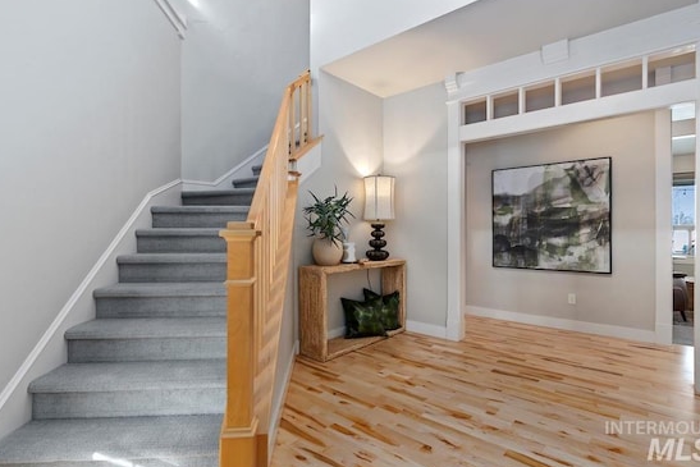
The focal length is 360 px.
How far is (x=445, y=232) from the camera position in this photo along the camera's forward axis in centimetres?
357

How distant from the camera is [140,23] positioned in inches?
109

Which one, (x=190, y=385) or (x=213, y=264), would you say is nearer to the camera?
(x=190, y=385)

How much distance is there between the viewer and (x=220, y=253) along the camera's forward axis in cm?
256

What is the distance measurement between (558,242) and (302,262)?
110 inches

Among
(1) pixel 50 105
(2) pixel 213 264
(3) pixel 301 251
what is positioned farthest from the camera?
(3) pixel 301 251

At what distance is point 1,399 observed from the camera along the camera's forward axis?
1590 mm

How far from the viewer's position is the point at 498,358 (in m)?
3.02

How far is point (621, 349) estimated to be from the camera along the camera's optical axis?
3.23 meters

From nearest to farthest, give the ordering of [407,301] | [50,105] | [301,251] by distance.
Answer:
1. [50,105]
2. [301,251]
3. [407,301]

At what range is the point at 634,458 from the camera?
171 centimetres

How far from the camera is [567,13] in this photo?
2.41 metres

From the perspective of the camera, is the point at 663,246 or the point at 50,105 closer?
the point at 50,105

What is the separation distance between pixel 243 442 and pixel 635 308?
12.6 ft

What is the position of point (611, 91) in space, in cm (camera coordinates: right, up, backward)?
(241, 131, -330)

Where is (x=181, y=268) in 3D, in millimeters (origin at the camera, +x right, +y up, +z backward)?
(-1162, -235, -2513)

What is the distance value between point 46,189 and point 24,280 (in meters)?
0.47

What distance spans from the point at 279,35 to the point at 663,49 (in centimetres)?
398

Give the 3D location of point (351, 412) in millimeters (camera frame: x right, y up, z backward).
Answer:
(8, -1056, -2166)

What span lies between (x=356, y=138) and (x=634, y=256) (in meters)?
2.97

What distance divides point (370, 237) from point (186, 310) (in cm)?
209

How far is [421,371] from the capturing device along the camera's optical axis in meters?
2.76
